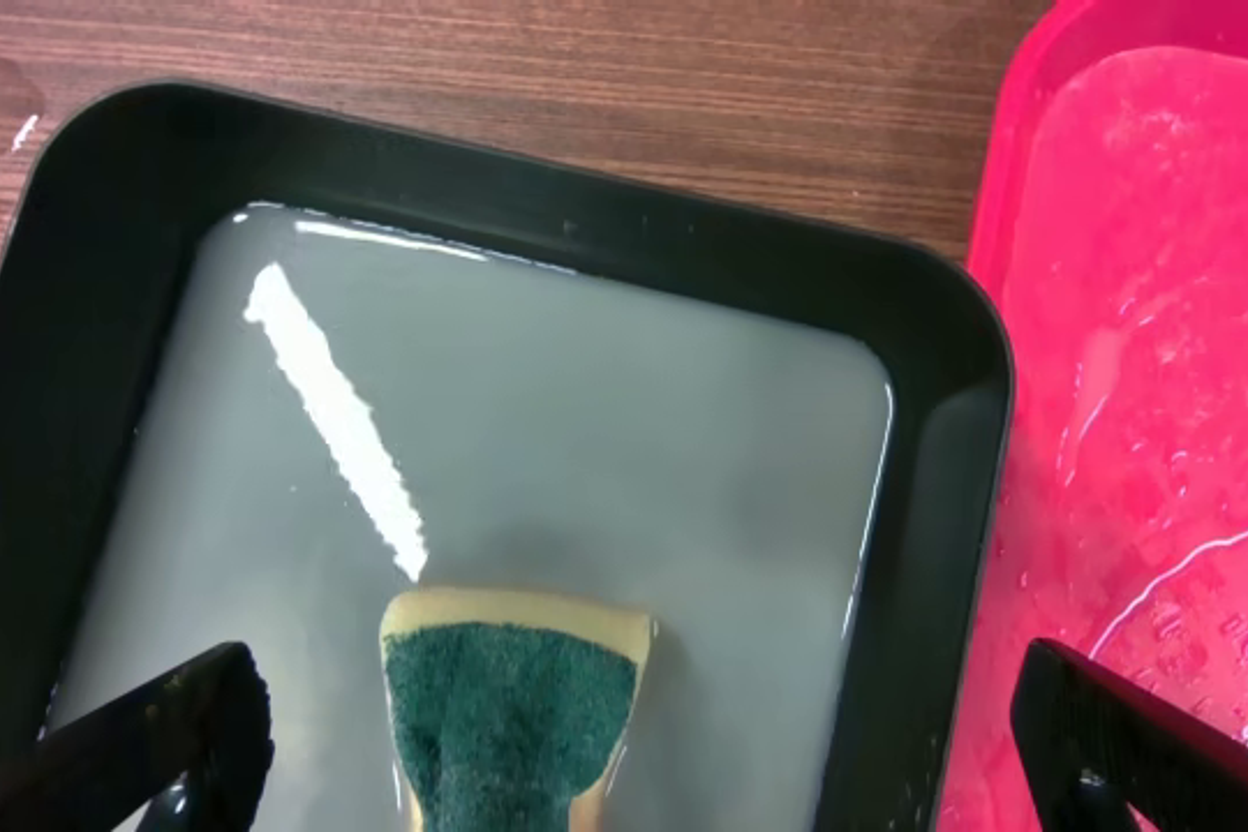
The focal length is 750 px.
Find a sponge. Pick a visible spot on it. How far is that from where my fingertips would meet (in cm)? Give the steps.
Where the fingertips would meet: at (632, 682), depth ≈ 9.5 cm
Sponge: at (514, 666), depth ≈ 14.0 cm
Forward = object depth − fingertip depth = 14.0 − 9.5 = 4.5 cm
Right of the fingertips ≈ -2.2 cm
Down from the fingertips ≈ 1.3 cm
Distance = √(forward² + right² + down²) = √(4.5² + (-2.2)² + 1.3²) = 5.2 cm
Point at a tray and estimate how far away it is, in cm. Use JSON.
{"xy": [181, 151], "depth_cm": 16.2}
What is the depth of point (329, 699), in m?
0.166
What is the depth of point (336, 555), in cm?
17.0
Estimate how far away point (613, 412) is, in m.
0.174
